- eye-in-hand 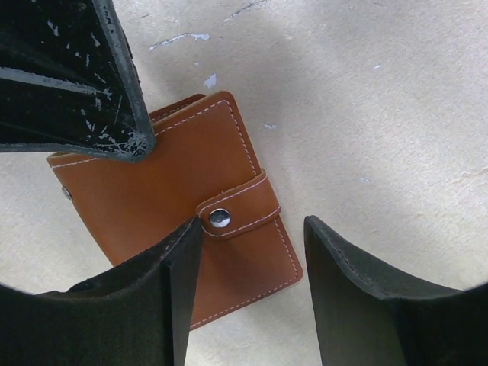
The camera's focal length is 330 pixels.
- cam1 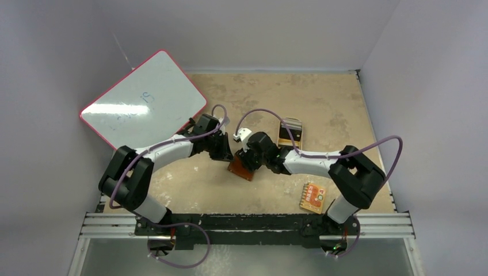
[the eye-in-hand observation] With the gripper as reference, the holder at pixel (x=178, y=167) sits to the left.
